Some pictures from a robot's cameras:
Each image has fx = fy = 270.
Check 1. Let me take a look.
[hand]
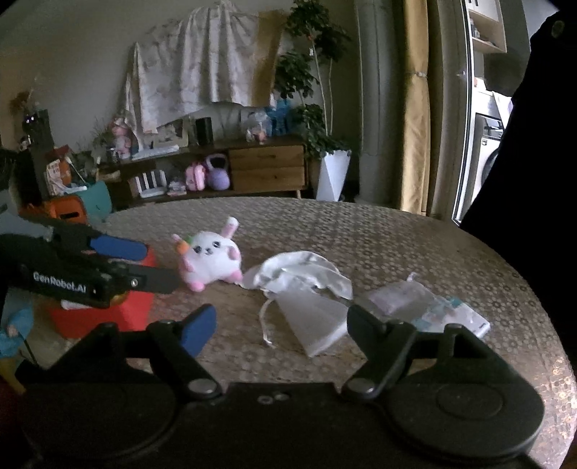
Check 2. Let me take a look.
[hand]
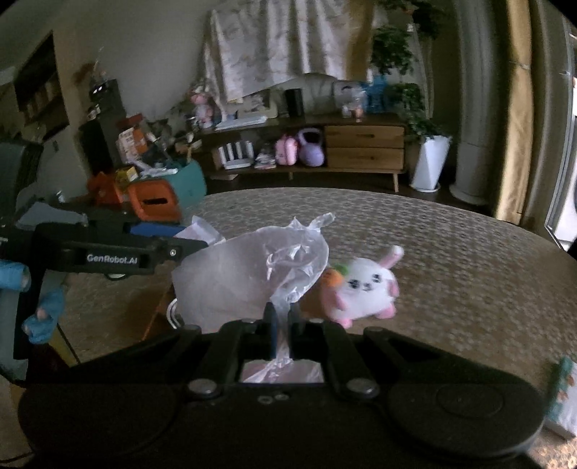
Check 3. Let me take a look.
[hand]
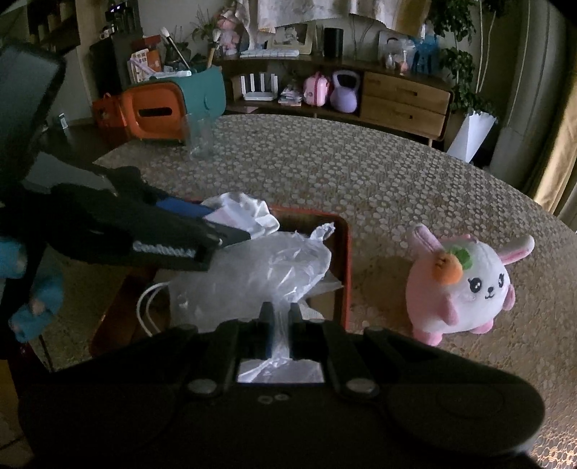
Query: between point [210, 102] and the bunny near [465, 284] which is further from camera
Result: point [210, 102]
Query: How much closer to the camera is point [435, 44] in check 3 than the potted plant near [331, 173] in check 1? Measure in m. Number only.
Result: 0.69
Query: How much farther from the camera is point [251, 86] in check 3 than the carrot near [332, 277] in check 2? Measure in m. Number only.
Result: 1.26
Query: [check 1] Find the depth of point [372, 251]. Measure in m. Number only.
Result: 0.52
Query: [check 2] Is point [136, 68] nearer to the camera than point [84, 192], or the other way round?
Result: point [136, 68]
